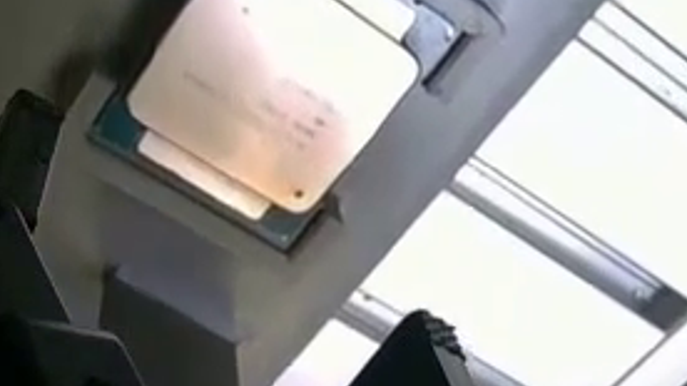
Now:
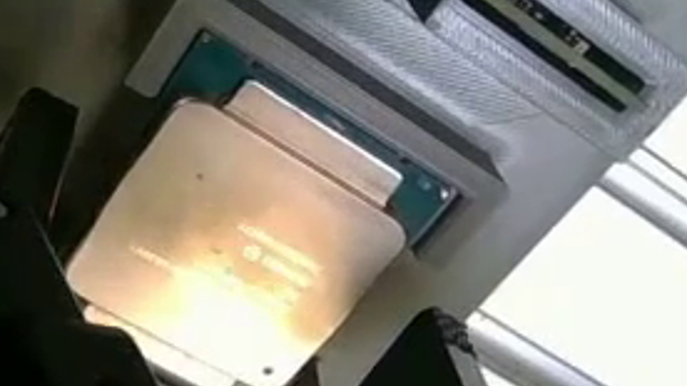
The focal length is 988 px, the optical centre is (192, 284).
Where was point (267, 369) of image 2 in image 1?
[298, 192]
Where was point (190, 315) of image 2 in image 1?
[231, 140]
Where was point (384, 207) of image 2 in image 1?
[400, 42]
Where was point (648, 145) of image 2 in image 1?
[622, 0]
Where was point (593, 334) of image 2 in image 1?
[577, 182]
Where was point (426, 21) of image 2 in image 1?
out of view
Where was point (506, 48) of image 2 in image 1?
out of view
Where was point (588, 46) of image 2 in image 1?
out of view
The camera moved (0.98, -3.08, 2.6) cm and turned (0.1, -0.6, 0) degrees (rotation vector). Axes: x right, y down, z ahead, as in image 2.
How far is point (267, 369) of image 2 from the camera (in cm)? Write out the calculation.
Match in image 1: (298, 192)
Lens distortion: small
With the camera's turn undone = (298, 192) rotated by (-0.1, 0.6, 0) degrees = (308, 194)
Shift in y = 194 - 369 = -175 px
Pixels from centre = 194 - 284 = -90 px
Depth = (focal length * move down - pixels from centre * move ahead) / shift = (988 * (-3.08) - (-90) * 2.6) / (-175) = (-3043.04 - (-234)) / (-175) = -2809.04 / (-175) = 16.1 cm
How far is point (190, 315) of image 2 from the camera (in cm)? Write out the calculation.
Match in image 1: (231, 140)
Lens distortion: small
With the camera's turn undone = (231, 140) rotated by (-0.1, 0.6, 0) degrees = (241, 142)
Shift in y = 142 - 315 = -173 px
Pixels from centre = 142 - 284 = -142 px
Depth = (focal length * move down - pixels from centre * move ahead) / shift = (988 * (-3.08) - (-142) * 2.6) / (-173) = (-3043.04 - (-369.2)) / (-173) = -2673.84 / (-173) = 15.5 cm
